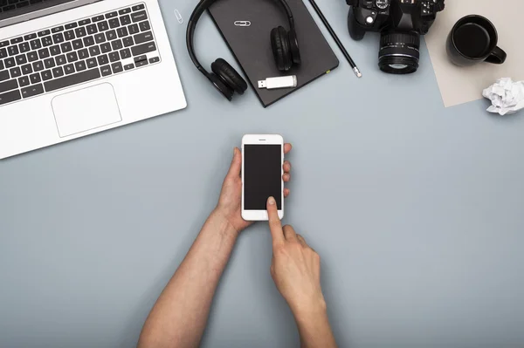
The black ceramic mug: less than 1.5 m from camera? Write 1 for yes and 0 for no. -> 1
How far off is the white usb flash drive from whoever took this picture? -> 1.056 m
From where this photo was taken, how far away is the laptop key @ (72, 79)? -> 1.047 m
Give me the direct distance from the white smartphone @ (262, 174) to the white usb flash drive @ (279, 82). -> 0.154 m
